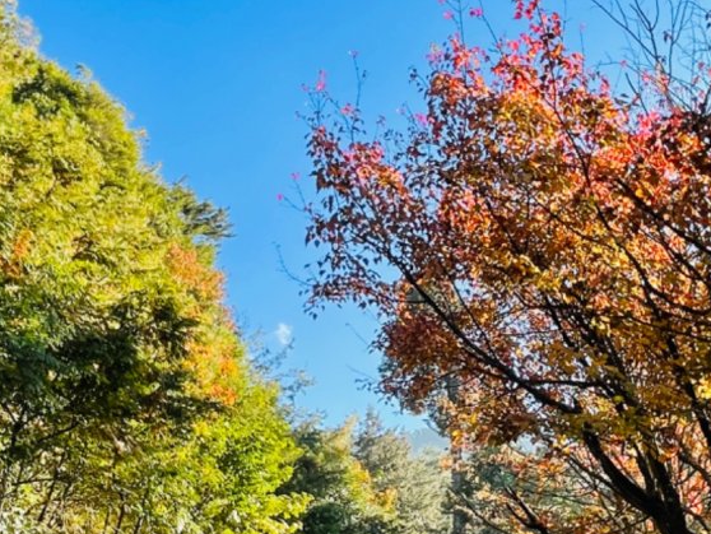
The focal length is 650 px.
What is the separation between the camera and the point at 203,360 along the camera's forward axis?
11101mm

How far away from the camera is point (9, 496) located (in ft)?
27.3

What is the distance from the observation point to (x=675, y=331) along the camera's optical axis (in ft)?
12.0

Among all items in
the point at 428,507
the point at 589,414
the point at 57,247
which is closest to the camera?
the point at 589,414

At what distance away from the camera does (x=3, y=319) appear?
683cm

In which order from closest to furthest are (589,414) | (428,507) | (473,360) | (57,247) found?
(589,414)
(473,360)
(57,247)
(428,507)

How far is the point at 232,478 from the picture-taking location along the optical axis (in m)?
12.6

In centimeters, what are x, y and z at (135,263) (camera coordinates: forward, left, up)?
(1035, 333, 2)

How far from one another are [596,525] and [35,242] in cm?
780

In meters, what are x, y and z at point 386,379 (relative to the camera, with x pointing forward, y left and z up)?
(6.62, -0.33, -1.16)

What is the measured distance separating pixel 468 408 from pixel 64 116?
11.2 meters

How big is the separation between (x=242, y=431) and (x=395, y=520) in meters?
11.2

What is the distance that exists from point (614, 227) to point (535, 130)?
2.90ft

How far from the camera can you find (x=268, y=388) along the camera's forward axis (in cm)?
1665

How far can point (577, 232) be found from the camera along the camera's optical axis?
14.6ft

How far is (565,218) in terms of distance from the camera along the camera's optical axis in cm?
457

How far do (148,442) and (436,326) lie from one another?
5332 mm

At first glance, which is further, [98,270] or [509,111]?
[98,270]

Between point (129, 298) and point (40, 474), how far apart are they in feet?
8.78

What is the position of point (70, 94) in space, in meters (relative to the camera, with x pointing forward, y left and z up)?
(17.92, 7.25, 4.34)

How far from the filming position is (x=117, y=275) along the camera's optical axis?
965 cm

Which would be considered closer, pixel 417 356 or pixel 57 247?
pixel 417 356

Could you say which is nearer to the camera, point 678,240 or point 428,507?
point 678,240
